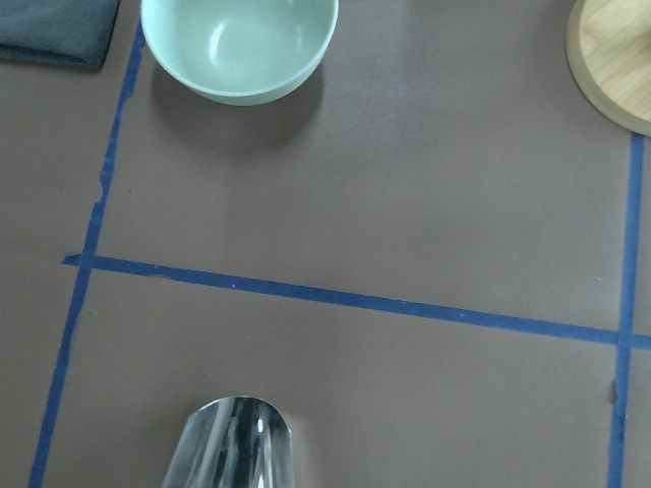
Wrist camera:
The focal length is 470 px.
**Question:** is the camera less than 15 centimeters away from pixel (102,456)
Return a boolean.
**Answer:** False

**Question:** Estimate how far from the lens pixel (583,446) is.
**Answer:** 33.4 centimeters.

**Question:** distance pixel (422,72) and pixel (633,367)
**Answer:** 27.3 centimeters.

